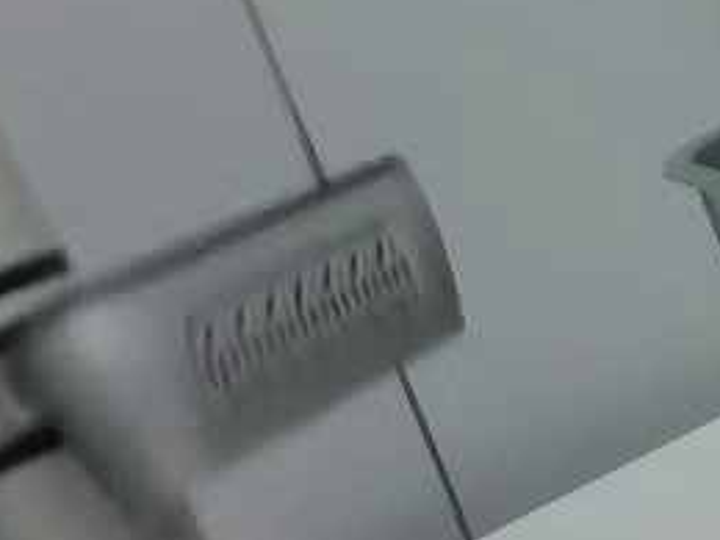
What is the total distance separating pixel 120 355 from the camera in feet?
1.287

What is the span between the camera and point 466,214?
33.88 inches

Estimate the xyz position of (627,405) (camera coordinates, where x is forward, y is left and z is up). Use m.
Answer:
(0.891, -0.143, -0.073)

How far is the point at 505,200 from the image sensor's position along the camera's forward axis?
2.835 feet

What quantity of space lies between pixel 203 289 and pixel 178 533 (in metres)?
0.066

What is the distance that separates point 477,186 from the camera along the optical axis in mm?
860

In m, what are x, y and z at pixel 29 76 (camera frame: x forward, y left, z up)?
(0.801, 0.155, 0.091)

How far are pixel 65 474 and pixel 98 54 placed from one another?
1.402 ft

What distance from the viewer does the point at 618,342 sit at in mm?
887

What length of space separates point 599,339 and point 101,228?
26.6 centimetres

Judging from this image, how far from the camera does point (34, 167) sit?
80.8 centimetres

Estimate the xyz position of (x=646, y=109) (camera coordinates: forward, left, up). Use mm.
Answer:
(872, -151, 85)

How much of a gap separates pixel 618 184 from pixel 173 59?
241 millimetres

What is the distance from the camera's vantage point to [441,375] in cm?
86.7

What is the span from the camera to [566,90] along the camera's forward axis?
2.829ft

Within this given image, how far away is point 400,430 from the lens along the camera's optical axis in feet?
2.846
